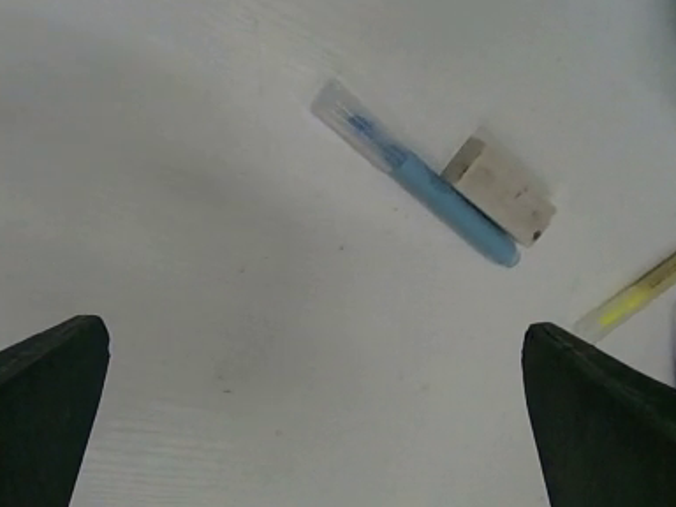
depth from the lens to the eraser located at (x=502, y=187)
0.27 metres
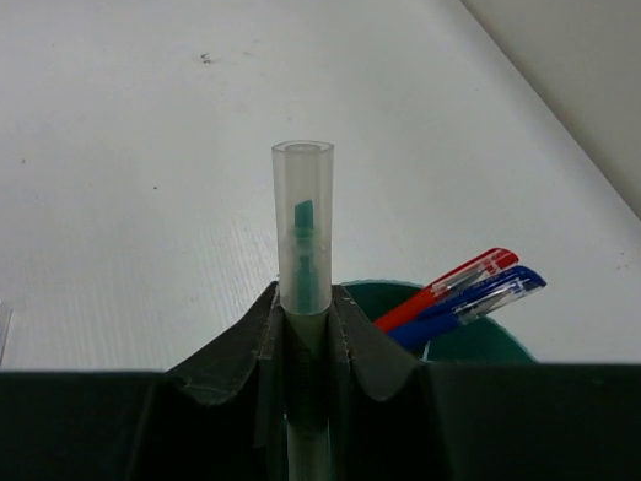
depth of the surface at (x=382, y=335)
0.10 metres
